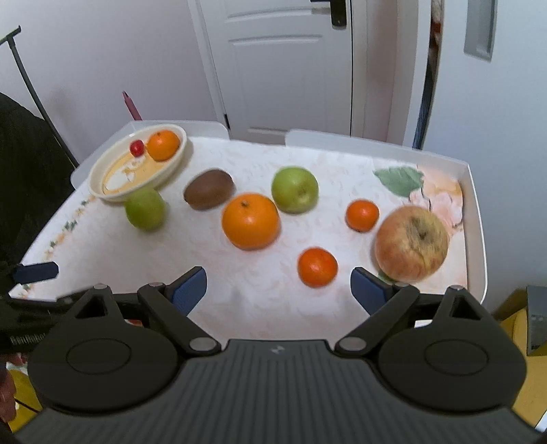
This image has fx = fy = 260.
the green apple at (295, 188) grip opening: 5.2 centimetres
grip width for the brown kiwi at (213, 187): 6.5 centimetres
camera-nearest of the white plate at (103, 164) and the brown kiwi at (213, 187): the brown kiwi
